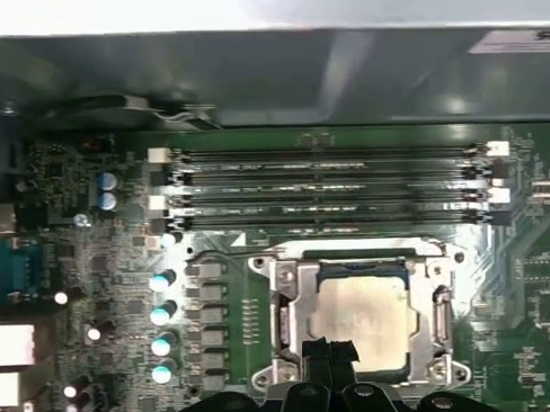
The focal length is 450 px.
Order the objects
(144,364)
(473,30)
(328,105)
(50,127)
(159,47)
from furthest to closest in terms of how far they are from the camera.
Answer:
(144,364)
(50,127)
(328,105)
(159,47)
(473,30)

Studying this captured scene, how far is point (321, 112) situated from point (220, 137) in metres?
0.054

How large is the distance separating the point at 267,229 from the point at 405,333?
80 millimetres

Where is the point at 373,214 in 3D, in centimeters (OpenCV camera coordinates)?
(4.7, 0.4, 20.9)

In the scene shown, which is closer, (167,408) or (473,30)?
(473,30)

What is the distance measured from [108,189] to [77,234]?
29 millimetres

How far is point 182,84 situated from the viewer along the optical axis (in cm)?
15.0

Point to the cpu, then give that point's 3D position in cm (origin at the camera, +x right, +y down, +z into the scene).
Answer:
(369, 312), at (4.3, 4.9, 20.4)

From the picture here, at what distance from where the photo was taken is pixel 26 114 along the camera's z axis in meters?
0.162

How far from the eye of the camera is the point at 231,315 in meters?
0.215

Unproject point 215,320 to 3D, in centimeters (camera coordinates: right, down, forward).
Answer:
(-2.7, 5.2, 20.9)

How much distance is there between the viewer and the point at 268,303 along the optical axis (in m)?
0.214

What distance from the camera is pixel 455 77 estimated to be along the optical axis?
129 millimetres

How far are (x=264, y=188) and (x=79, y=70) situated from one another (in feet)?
0.330

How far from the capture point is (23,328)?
0.621ft

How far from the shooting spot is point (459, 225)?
8.18 inches

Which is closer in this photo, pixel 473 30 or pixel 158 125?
pixel 473 30

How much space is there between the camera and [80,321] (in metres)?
0.219
